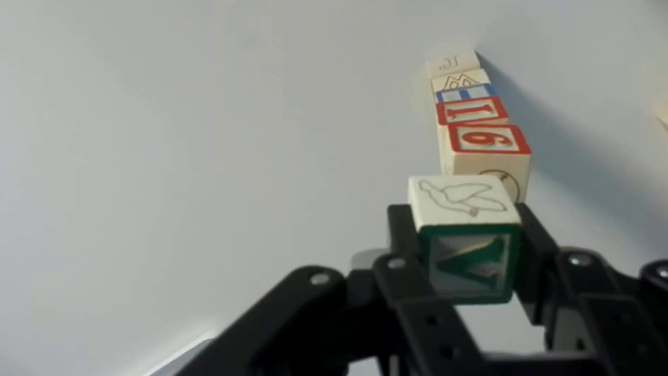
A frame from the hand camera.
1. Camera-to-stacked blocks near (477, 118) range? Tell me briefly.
Approximately 8.8 inches.
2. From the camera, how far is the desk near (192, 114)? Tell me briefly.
The depth is 14.2 inches.
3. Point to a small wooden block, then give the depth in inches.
(463, 201), 6.4 inches
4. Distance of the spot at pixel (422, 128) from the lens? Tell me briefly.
Its depth is about 13.8 inches.
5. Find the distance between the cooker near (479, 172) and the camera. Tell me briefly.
There isn't a cooker in this view.
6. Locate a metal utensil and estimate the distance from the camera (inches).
No metal utensil in view, so I can't say.
